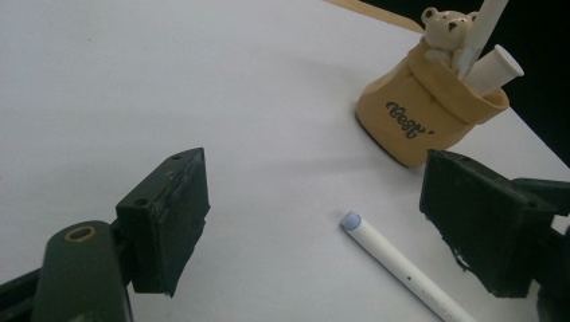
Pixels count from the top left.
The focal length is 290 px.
camera-to-pen located at (405, 269) distance (inches)	6
true distance the spot at pixel (75, 30) to the spot at pixel (288, 239) (inches)	7
which farther the spot at pixel (503, 114) vs the spot at pixel (75, 30)	spot at pixel (503, 114)
proximity winner the spot at pixel (110, 42) vs the spot at pixel (161, 238)	spot at pixel (161, 238)
the spot at pixel (214, 275) depth (from camera) (inches)	5
